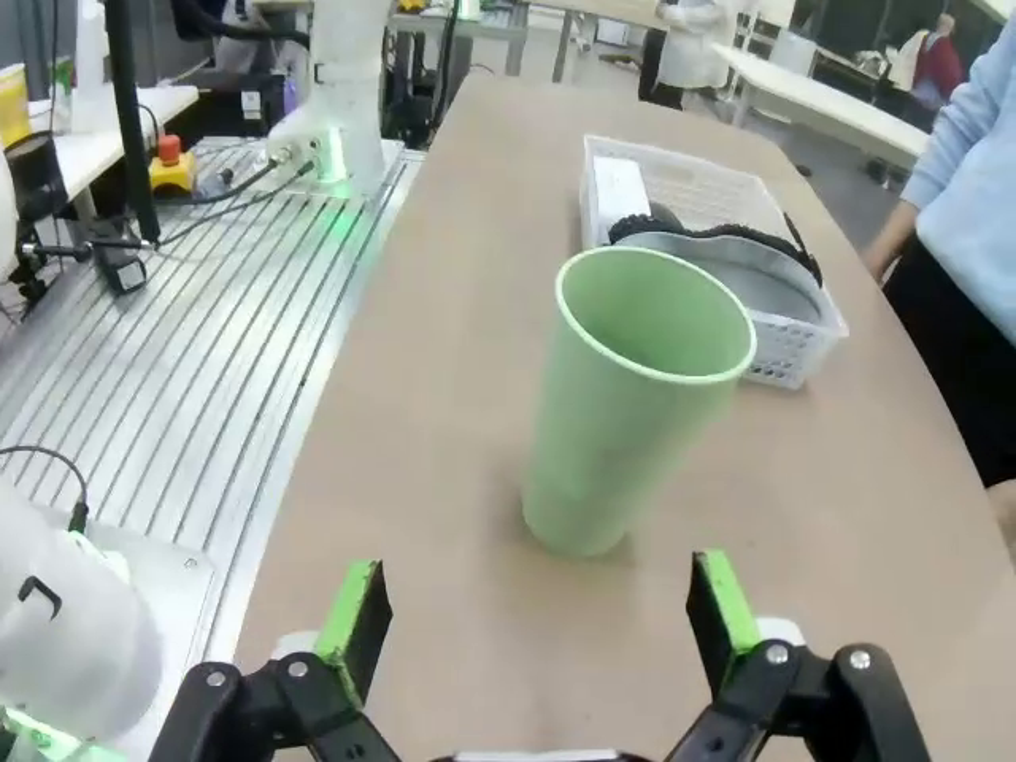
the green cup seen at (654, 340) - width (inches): 3
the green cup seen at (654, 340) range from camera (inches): 11
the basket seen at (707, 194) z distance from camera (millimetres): 605
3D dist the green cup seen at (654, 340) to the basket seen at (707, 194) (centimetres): 41
